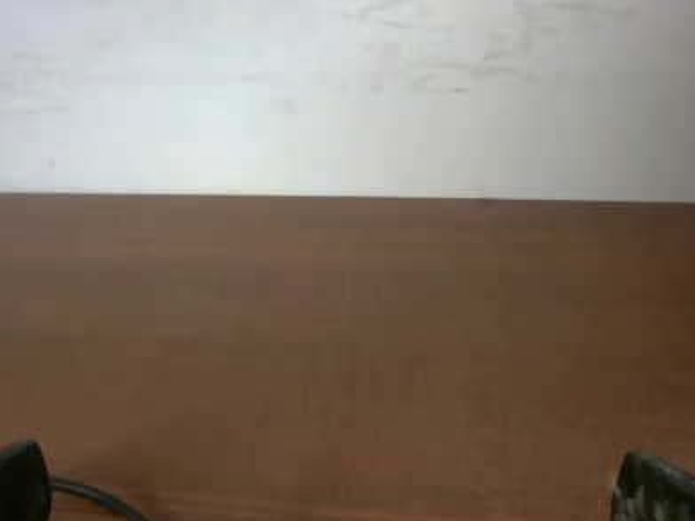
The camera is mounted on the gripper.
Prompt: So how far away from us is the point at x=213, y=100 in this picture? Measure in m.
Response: About 0.593 meters.

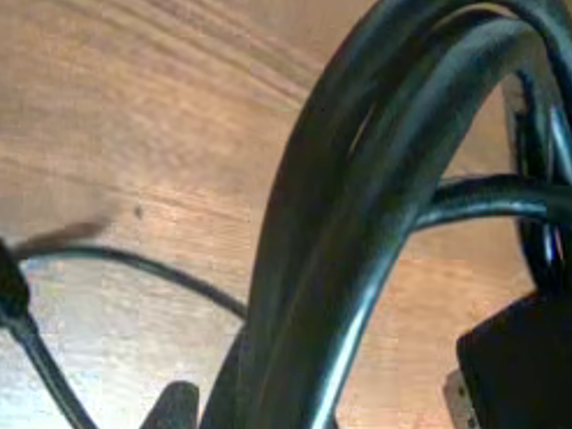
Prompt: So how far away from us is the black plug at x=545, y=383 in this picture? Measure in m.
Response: About 0.128 meters.

